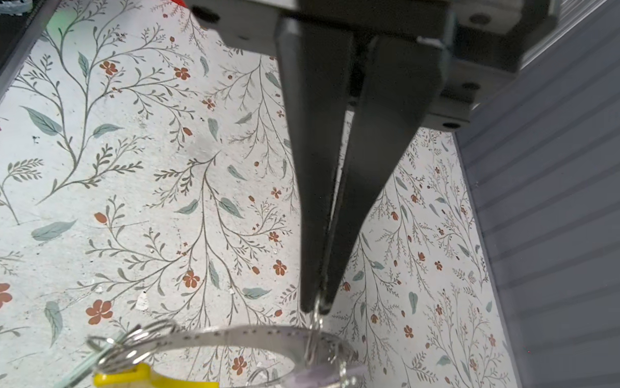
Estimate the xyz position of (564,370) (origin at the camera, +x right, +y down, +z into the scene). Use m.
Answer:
(0.410, 0.267, 0.498)

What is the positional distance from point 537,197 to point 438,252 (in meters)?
0.245

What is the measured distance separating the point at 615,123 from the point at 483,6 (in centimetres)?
65.2

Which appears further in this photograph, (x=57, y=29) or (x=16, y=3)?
(x=57, y=29)

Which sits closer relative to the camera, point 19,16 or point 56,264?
point 56,264

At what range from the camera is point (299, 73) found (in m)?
0.091

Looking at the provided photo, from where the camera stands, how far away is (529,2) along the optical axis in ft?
0.297

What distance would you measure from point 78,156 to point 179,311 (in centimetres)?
16.3

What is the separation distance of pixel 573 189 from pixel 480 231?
0.584ft

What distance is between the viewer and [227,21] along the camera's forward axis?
0.102m

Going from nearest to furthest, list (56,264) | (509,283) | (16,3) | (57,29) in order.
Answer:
1. (56,264)
2. (16,3)
3. (57,29)
4. (509,283)

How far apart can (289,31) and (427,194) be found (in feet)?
1.905

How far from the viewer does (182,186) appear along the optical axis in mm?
380

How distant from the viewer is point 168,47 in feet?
1.514

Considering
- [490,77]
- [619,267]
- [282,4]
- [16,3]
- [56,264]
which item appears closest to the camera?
[282,4]

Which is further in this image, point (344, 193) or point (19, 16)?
point (19, 16)

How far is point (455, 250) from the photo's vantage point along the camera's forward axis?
1.938 ft

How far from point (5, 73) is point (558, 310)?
772 mm

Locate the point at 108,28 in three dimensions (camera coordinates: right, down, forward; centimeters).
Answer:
(-22.5, -17.5, 42.9)

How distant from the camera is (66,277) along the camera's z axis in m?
0.291

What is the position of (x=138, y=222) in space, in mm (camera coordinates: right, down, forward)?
(-158, 26, 340)

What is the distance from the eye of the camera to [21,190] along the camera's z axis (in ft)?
1.006

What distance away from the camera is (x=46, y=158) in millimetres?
327
